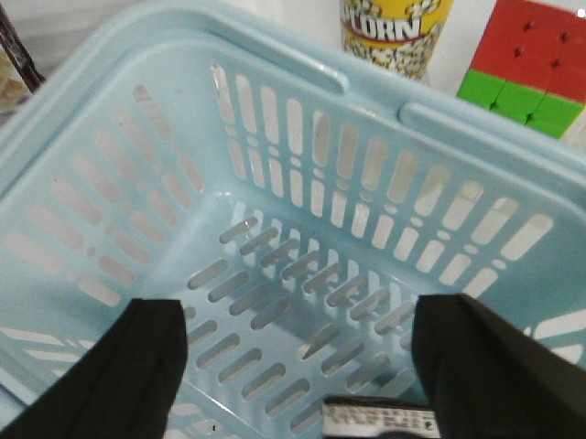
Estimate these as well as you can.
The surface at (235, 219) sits 16.0 in from the camera.
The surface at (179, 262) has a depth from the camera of 15.3 in.
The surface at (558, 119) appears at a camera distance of 13.8 in.
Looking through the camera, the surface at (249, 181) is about 15.6 in away.
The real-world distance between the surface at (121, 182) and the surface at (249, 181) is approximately 4.7 in.
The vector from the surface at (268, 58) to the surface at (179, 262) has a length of 8.0 in.
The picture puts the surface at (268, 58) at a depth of 10.2 in.
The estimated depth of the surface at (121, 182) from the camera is 12.0 in.
